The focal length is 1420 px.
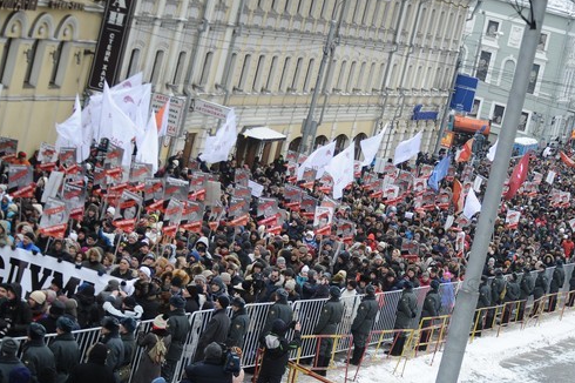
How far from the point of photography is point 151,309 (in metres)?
16.7

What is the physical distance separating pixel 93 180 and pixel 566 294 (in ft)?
41.8

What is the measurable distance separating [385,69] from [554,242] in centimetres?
2330

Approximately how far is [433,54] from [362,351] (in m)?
47.2

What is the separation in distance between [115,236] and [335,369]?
3.76 m

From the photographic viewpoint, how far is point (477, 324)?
2727cm

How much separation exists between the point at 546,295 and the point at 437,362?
8.52m

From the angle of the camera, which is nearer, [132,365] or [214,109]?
[132,365]

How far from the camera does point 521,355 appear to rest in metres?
26.4

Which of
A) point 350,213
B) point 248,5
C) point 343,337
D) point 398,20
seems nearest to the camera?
point 343,337

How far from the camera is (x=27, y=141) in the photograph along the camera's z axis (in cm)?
3508

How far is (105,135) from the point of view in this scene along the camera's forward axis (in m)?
27.5

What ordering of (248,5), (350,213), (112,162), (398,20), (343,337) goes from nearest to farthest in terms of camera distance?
(343,337) → (112,162) → (350,213) → (248,5) → (398,20)

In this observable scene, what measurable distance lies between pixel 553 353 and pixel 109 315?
1444 cm

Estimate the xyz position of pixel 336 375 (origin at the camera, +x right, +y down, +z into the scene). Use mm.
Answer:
(705, 2659, 20541)

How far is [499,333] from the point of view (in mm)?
28067

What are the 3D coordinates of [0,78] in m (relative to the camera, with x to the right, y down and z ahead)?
(-6.78, -2.68, 33.81)

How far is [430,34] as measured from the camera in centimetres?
6561

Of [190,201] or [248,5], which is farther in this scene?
[248,5]

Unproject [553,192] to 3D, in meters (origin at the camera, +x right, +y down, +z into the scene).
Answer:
(8.98, 0.02, 47.76)

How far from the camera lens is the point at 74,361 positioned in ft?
43.8

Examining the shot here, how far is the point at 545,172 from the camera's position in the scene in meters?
57.7

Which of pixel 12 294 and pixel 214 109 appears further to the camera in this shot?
pixel 214 109
